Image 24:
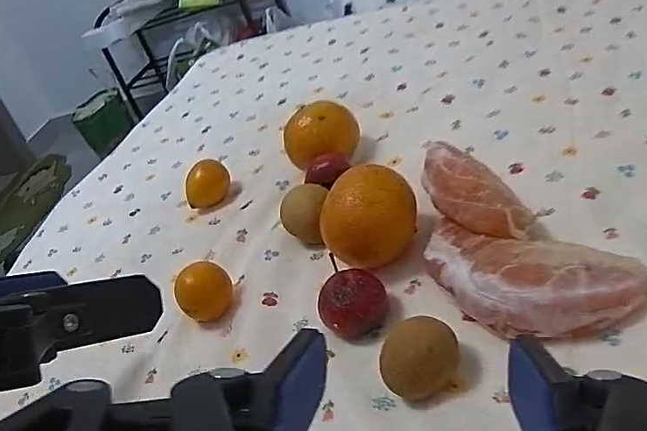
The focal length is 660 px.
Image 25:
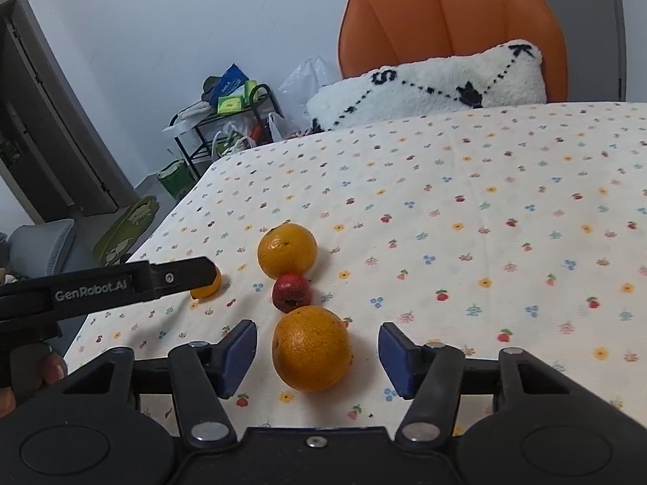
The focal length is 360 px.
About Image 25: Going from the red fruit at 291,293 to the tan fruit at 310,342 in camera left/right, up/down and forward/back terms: 0.5 in right, 0.6 in down and 2.1 in back.
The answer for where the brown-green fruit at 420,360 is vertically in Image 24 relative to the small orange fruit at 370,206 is down.
